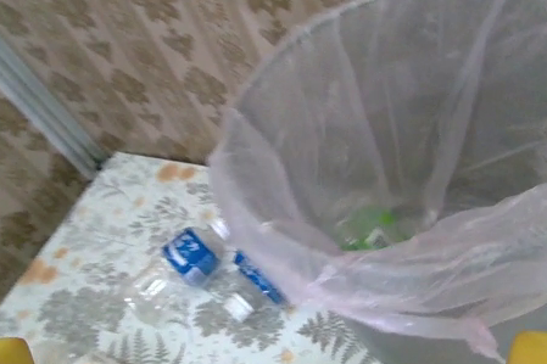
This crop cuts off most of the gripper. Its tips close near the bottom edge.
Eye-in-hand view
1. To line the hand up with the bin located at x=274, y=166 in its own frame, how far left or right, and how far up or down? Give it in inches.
Right: 0.3 in, down: 2.7 in.
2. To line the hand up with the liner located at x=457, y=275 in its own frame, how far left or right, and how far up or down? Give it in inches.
Right: 3.5 in, down: 2.5 in.
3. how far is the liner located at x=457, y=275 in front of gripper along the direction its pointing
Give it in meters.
0.110 m.
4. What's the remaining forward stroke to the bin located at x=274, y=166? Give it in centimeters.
25.1 cm.
